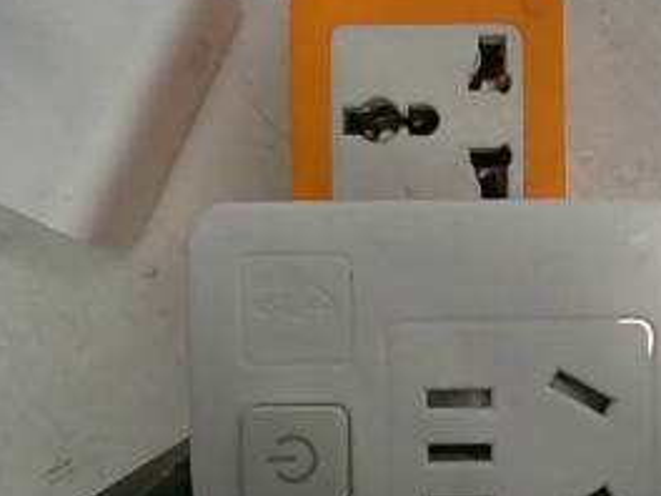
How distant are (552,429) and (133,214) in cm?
11.5

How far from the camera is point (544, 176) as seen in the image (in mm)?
170

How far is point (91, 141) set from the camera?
0.18 metres

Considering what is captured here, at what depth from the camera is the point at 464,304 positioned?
4.40 inches

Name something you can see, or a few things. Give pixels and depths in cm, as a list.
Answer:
- white cube adapter [444,351]: 11.2 cm
- orange power strip [431,101]: 17.3 cm

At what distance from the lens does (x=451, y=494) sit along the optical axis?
0.364 feet

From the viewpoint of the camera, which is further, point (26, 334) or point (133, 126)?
point (26, 334)

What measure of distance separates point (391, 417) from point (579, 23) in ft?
0.40

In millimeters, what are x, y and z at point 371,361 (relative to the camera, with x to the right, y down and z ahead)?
(5, 13, 113)

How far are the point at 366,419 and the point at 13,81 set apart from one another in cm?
10.5

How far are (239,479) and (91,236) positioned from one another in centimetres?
8.4

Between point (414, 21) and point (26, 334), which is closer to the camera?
point (414, 21)

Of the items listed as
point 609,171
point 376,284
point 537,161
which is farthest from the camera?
point 609,171

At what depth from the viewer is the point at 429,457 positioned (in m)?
0.11

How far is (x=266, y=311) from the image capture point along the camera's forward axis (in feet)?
0.38

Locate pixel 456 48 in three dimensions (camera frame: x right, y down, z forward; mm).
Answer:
(22, -34, 172)

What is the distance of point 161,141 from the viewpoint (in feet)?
0.65

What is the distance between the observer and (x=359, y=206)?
0.12 metres
